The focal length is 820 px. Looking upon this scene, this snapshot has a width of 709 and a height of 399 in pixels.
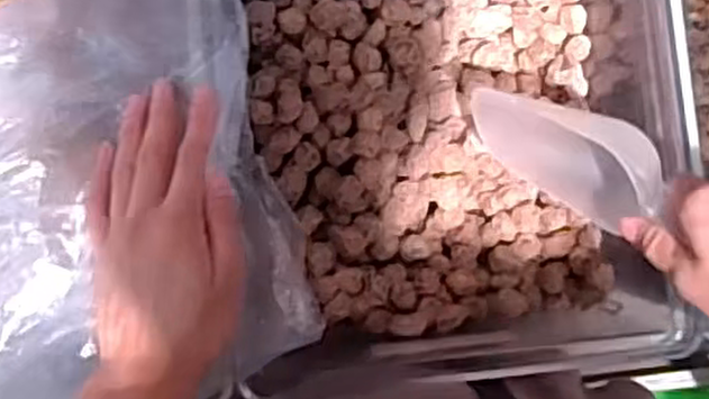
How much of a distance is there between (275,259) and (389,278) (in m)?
0.15

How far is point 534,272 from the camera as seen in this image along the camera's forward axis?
25.81 inches

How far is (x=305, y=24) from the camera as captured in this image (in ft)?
2.02

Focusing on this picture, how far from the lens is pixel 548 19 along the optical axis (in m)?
0.63

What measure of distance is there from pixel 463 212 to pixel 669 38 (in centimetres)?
20.5

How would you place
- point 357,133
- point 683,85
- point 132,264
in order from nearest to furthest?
point 132,264
point 683,85
point 357,133

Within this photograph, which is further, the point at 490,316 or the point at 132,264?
the point at 490,316

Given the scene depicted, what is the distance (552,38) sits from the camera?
629mm

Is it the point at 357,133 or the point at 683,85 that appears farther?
the point at 357,133

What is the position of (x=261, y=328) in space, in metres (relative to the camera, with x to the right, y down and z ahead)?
(-0.055, 0.075, 0.505)

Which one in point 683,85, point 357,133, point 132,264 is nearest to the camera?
point 132,264

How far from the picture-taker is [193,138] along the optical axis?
1.529ft

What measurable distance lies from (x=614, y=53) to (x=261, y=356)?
35.7cm

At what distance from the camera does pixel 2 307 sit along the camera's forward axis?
499 millimetres

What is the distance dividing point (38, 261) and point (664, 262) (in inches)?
14.26

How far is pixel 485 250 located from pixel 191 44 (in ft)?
0.94

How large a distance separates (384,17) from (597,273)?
253 mm

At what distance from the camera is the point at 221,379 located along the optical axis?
1.672 feet

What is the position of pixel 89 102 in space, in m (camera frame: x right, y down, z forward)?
(-0.161, -0.060, 0.504)

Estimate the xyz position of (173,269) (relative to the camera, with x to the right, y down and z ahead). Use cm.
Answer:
(-9.7, 3.6, 45.5)

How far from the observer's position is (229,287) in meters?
0.47

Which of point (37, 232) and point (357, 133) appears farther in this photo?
point (357, 133)

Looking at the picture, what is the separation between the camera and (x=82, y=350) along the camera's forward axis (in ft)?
1.61
